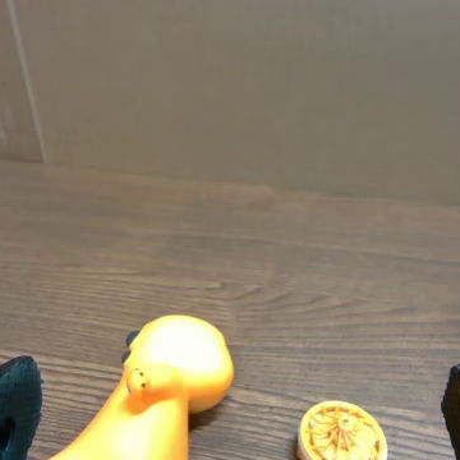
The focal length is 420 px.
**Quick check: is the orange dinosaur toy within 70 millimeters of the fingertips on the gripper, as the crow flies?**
no

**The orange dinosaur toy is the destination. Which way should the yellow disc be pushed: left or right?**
left

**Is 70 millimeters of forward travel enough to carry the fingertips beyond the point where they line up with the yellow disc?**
no

